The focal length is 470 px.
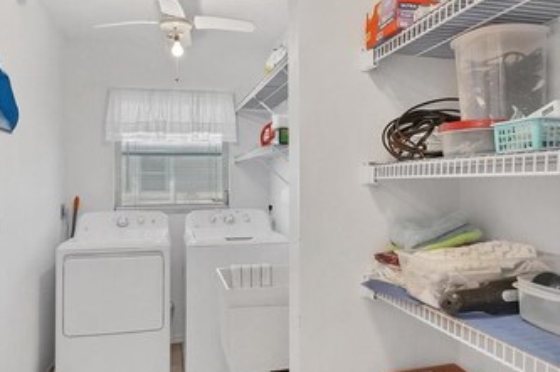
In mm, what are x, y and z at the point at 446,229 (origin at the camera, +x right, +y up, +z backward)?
(455, -118, -1280)

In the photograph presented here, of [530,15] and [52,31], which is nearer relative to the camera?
[530,15]

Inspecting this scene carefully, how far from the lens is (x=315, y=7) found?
131 centimetres

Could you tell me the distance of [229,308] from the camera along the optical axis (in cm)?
211

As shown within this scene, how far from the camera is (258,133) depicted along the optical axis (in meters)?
4.22

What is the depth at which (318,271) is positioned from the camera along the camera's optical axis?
1.33 m

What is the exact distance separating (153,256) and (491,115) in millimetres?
2642

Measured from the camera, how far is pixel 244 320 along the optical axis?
2.09 metres

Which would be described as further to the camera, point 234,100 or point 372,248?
point 234,100

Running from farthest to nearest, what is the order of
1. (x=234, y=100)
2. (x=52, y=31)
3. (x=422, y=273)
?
(x=234, y=100), (x=52, y=31), (x=422, y=273)

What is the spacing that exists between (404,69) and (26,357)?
2731 mm

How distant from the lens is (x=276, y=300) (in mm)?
2123

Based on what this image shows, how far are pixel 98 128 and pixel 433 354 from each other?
11.0 feet

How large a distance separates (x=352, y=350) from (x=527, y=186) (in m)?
0.65

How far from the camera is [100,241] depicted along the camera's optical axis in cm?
340

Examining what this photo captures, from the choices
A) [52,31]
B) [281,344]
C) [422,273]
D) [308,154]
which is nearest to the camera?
[422,273]

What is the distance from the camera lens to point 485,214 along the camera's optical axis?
4.30ft

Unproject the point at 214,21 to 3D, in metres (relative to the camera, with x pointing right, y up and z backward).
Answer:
(-0.38, 0.96, -2.74)

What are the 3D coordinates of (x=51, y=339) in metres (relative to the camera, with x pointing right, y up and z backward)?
(-1.59, -1.07, -3.37)

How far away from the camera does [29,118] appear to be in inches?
112

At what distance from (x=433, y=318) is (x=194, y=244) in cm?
248

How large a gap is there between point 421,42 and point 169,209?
3223 millimetres

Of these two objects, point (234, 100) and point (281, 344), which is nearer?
point (281, 344)
